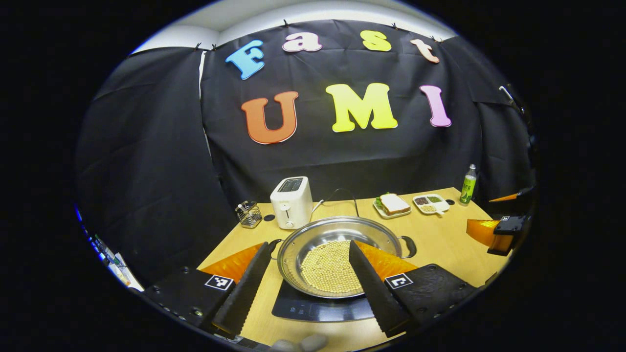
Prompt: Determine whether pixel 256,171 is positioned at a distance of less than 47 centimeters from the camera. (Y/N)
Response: N

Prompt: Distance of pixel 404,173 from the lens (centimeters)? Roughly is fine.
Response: Close to 74 centimeters.

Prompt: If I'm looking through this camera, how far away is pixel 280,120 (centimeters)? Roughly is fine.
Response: It's roughly 71 centimeters from the lens.

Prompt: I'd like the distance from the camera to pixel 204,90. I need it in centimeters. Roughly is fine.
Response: Maybe 61 centimeters.

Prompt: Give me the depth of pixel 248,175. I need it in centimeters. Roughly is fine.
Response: About 81 centimeters from the camera.

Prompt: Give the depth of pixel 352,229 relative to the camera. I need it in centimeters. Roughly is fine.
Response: Approximately 40 centimeters.

